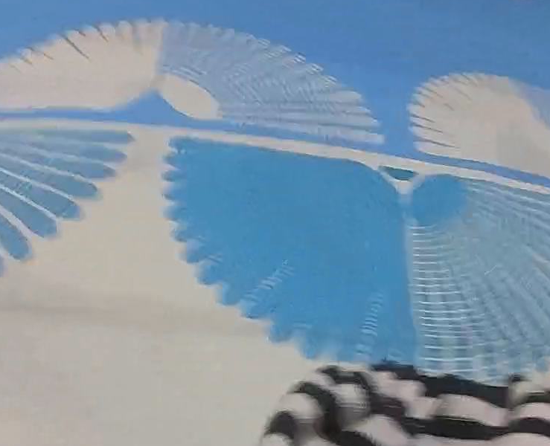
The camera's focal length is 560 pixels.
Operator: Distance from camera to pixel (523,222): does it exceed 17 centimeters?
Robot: Yes
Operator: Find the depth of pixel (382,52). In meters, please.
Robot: 0.441
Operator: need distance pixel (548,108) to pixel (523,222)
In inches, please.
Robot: 7.0
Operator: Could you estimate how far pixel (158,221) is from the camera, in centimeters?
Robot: 27.0
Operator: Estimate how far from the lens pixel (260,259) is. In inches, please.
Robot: 10.3
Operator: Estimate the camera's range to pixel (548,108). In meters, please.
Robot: 0.435
